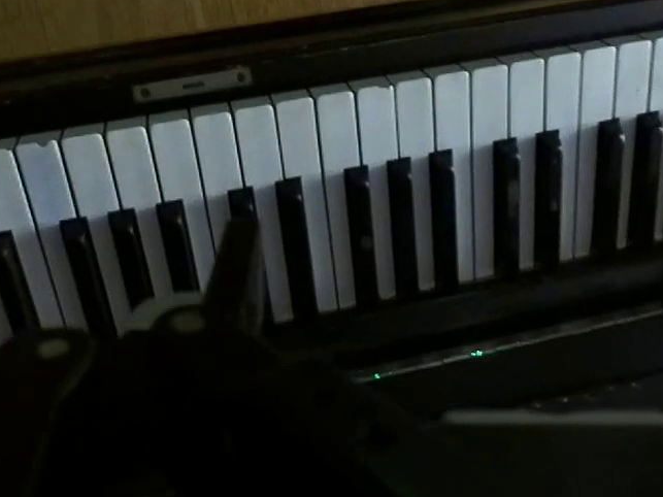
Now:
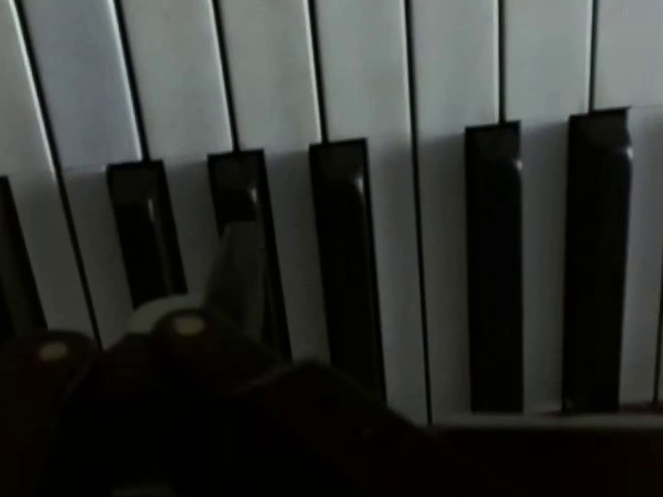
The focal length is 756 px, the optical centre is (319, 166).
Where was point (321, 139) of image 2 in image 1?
[160, 201]
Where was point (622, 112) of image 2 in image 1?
[298, 179]
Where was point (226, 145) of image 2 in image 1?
[116, 208]
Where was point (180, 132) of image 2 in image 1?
[93, 203]
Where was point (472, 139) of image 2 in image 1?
[231, 196]
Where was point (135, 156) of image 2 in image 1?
[72, 215]
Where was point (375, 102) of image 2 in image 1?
[183, 183]
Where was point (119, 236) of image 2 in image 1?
[67, 253]
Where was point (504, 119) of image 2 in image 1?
[245, 185]
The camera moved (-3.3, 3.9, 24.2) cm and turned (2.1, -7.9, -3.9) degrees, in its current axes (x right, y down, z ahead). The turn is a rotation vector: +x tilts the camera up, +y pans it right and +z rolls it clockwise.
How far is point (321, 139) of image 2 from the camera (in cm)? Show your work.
Match in image 1: (160, 201)
Lens distortion: small
Corrected for the turn = (160, 201) rotated by (-2.1, 7.9, 3.9) degrees = (263, 221)
Shift in y = 221 - 139 = 82 px
Pixels from centre = 221 - 166 = 55 px
Depth = (focal length * move down - pixels from centre * move ahead) / shift = (756 * 3.9 - 55 * 24.2) / 82 = (2948.4 - 1331) / 82 = 1617.4 / 82 = 19.7 cm
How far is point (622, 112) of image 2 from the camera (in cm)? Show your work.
Match in image 1: (298, 179)
Lens distortion: small
Corrected for the turn = (298, 179) rotated by (-2.1, 7.9, 3.9) degrees = (401, 209)
Shift in x = 401 - 622 = -221 px
Pixels from centre = 401 - 319 = 82 px
Depth = (focal length * move right - pixels from centre * move ahead) / shift = (756 * (-3.3) - 82 * 24.2) / (-221) = (-2494.8 - 1984.4) / (-221) = -4479.2 / (-221) = 20.3 cm
